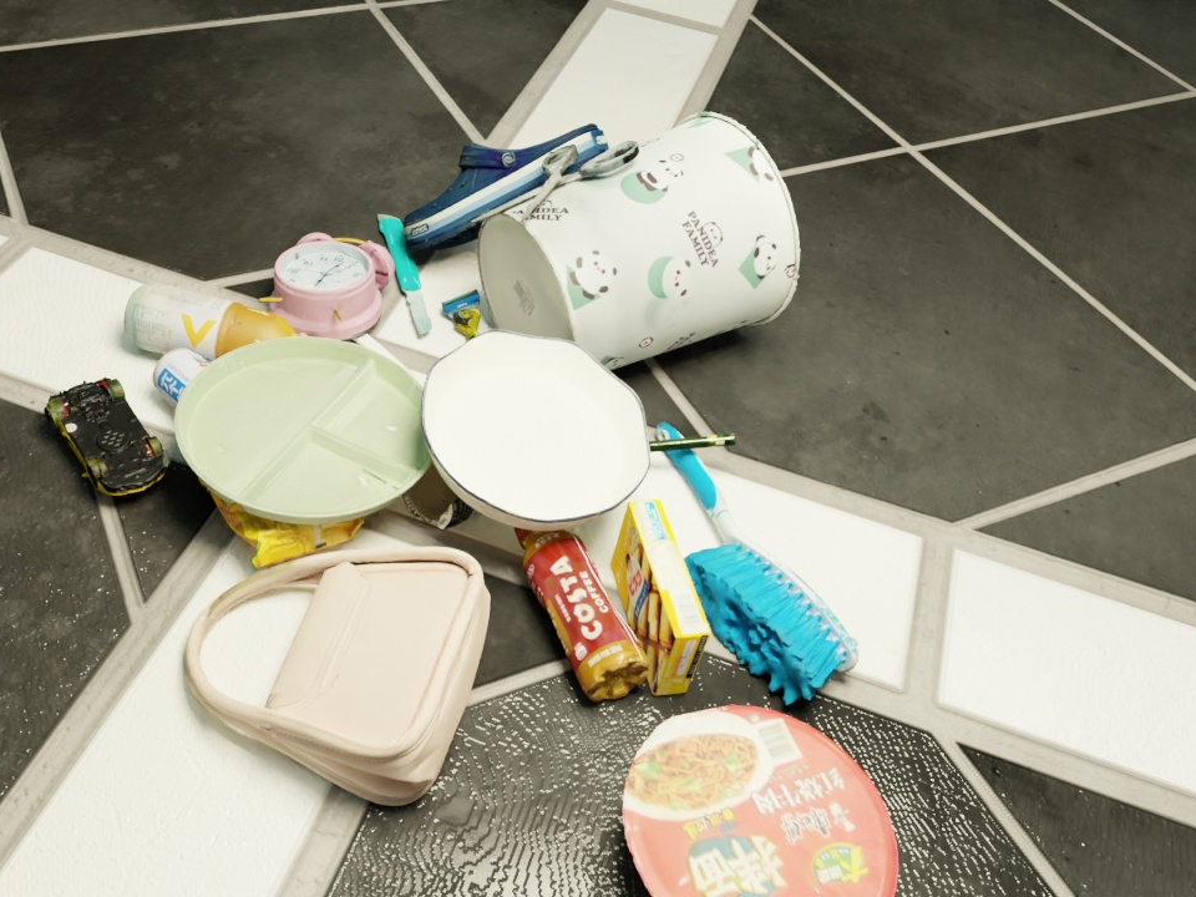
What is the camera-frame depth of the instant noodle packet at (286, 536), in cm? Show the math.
Opposite edges: (212, 496), (363, 523)
True size parallel to the image plane ≈ 13.3 cm
Size in pixels = sqrt((363 - 212)^2 + (523 - 496)^2) = 153 px
Focal length ≈ 1140 px
Distance from the camera = focal length * true size / size in pixels = 1140 * 13.3 / 153 = 99.1 cm
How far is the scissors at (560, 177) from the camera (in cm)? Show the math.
Opposite edges: (477, 222), (637, 141)
True size parallel to the image plane ≈ 17.1 cm
Size in pixels = sqrt((637 - 477)^2 + (222 - 141)^2) = 179 px
Distance from the camera = focal length * true size / size in pixels = 1140 * 17.1 / 179 = 108.9 cm
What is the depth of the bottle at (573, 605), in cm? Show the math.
Opposite edges: (544, 532), (623, 697)
True size parallel to the image plane ≈ 15.3 cm
Size in pixels = sqrt((623 - 544)^2 + (697 - 532)^2) = 183 px
Distance from the camera = focal length * true size / size in pixels = 1140 * 15.3 / 183 = 95.3 cm
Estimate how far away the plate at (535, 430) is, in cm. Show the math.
Opposite edges: (422, 430), (647, 430)
True size parallel to the image plane ≈ 19.5 cm
Size in pixels = 647 - 422 = 225 px
Distance from the camera = focal length * true size / size in pixels = 1140 * 19.5 / 225 = 98.8 cm
